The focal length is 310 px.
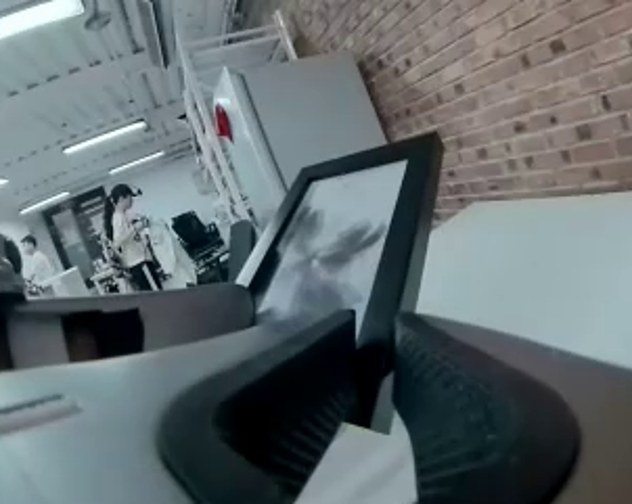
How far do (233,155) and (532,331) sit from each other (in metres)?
1.28

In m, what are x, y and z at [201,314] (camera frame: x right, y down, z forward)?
(-0.045, 0.026, 0.129)

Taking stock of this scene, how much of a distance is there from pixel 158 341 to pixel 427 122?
1150 mm

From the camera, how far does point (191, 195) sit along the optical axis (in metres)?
4.40

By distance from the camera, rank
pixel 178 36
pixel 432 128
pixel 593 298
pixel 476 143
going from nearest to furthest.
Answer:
pixel 593 298 < pixel 476 143 < pixel 432 128 < pixel 178 36

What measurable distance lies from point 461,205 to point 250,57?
1426 mm

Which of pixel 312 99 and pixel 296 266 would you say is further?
pixel 312 99

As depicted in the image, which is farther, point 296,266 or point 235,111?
point 235,111

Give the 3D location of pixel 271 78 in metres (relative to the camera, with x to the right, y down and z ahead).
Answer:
(-0.179, -0.600, 1.006)

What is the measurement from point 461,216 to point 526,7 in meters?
0.67

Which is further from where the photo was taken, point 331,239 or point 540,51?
point 540,51

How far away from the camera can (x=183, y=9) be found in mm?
1845

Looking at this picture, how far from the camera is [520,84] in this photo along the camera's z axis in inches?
25.58

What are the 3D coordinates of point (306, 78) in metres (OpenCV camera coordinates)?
(-0.053, -0.635, 1.054)

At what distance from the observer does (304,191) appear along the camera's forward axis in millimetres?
204

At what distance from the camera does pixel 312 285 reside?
0.16 metres

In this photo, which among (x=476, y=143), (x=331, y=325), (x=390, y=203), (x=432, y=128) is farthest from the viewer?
(x=432, y=128)

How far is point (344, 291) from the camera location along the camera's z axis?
0.14 meters

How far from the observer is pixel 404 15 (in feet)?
2.77

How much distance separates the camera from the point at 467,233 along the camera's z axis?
834 mm

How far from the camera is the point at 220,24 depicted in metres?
2.20

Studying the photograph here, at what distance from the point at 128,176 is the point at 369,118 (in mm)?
4086

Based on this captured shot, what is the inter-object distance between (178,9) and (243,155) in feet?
5.50
